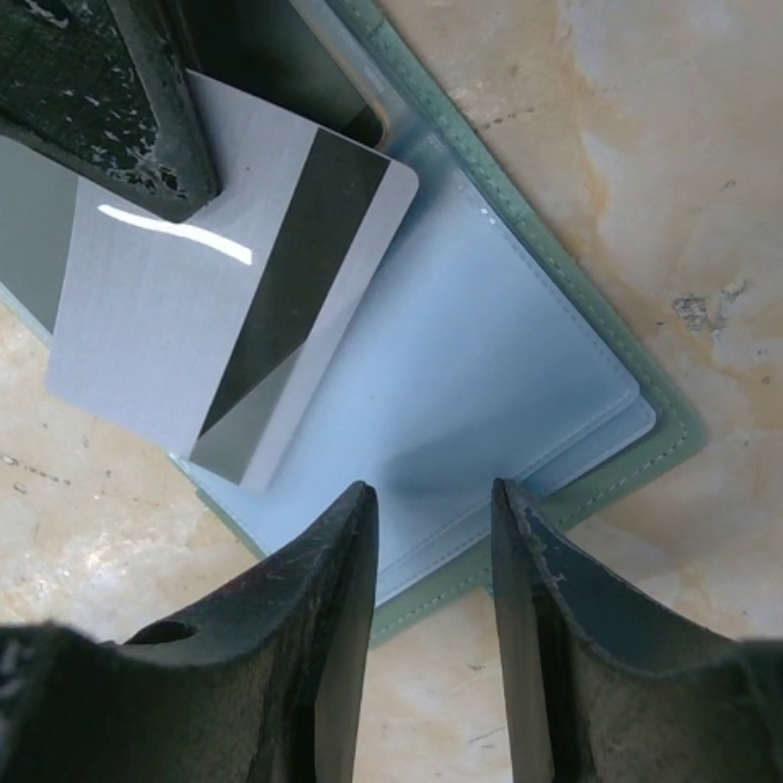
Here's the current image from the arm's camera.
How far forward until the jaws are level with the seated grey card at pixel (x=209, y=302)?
0.02 metres
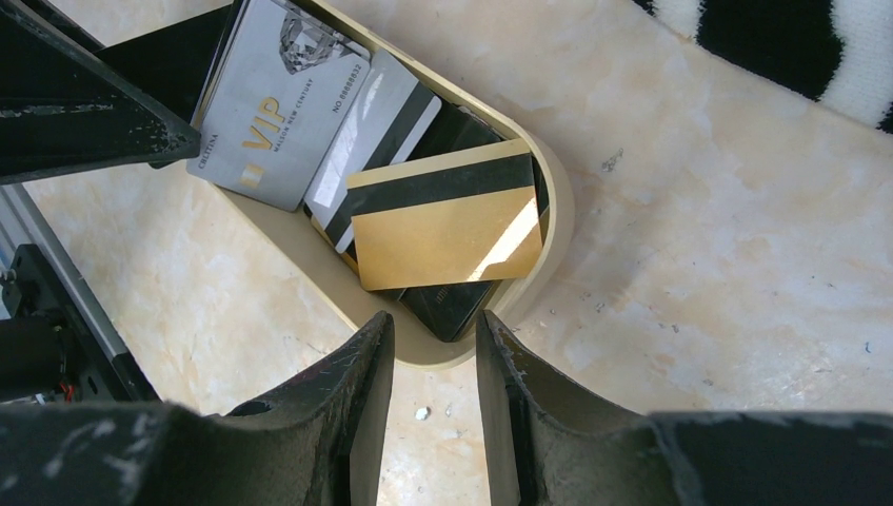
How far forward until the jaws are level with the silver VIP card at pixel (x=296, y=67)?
0.11 metres
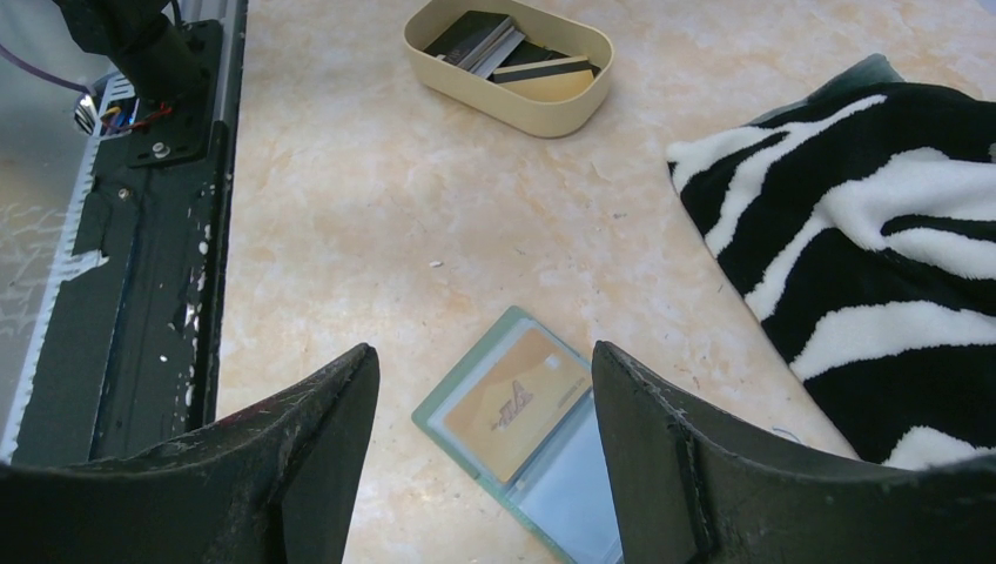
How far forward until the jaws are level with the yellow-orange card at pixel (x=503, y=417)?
0.06 metres
